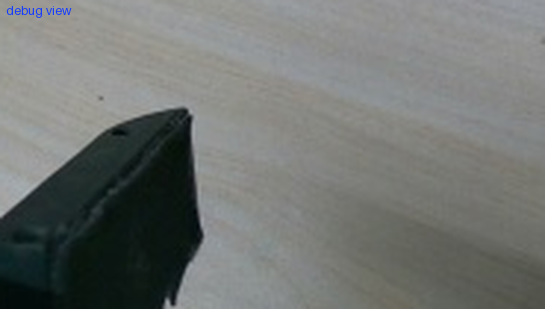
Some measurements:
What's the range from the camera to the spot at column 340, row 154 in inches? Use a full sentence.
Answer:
The spot at column 340, row 154 is at a depth of 5.8in.
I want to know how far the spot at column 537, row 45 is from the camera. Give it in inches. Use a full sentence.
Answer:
The distance between the lens and the spot at column 537, row 45 is 5.4in.
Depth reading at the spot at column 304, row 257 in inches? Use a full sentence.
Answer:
The photo places the spot at column 304, row 257 at a depth of 5.7in.
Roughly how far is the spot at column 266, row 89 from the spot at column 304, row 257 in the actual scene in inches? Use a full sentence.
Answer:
A straight line from the spot at column 266, row 89 to the spot at column 304, row 257 would be 1.6in long.
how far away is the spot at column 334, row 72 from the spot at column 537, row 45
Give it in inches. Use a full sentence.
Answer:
Between the spot at column 537, row 45 and the spot at column 334, row 72, the distance is 1.9in.
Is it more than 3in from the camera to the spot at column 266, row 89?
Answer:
yes
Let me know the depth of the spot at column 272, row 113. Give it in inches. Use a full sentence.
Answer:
The distance from the camera to the spot at column 272, row 113 is 6.0in.
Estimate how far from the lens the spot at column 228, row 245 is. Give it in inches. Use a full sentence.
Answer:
The distance between the lens and the spot at column 228, row 245 is 5.9in.
